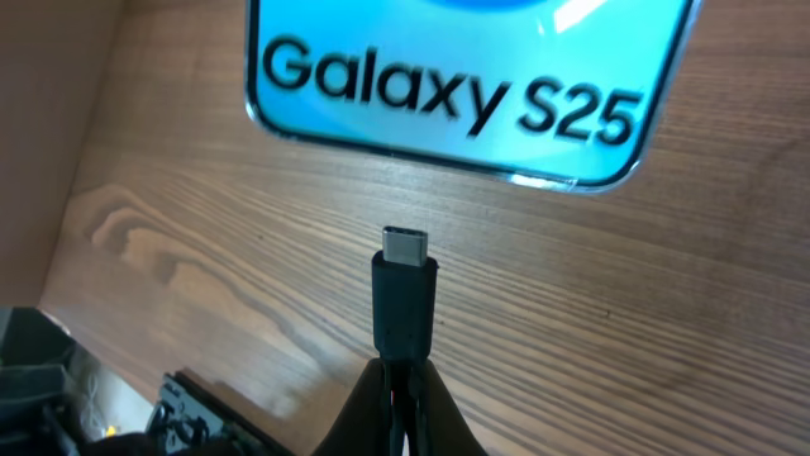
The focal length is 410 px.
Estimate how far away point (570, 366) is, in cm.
28.9
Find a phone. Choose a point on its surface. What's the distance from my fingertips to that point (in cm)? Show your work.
Where the fingertips would meet: pixel (399, 378), depth ≈ 9.5 cm
Phone: pixel (508, 89), depth ≈ 6.7 cm
Ahead = object depth − fingertip depth = 6.7 − 9.5 = -2.8 cm
Right of the fingertips ≈ 1.8 cm
Down from the fingertips ≈ -5.7 cm
Distance = √(ahead² + right² + down²) = √((-2.8)² + 1.8² + (-5.7)²) = 6.6 cm
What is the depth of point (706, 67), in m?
0.28
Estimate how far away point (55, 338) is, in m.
2.03
